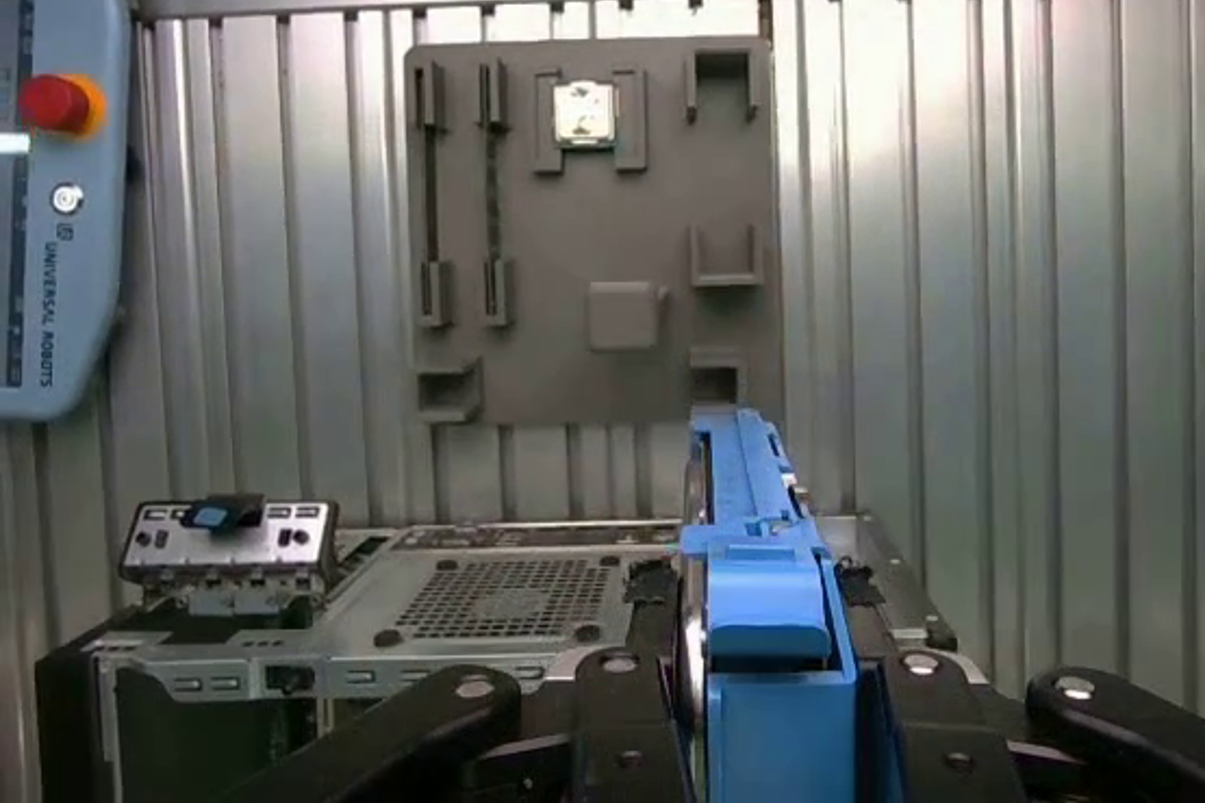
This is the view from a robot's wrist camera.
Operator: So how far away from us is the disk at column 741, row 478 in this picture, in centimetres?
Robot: I'd estimate 19.4 cm.
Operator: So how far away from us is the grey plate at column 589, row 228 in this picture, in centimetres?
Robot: I'd estimate 48.8 cm.
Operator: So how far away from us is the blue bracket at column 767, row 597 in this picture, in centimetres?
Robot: I'd estimate 12.5 cm.
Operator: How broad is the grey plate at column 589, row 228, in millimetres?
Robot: Probably around 206 mm.
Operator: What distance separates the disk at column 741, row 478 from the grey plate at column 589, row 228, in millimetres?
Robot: Looks like 311 mm.
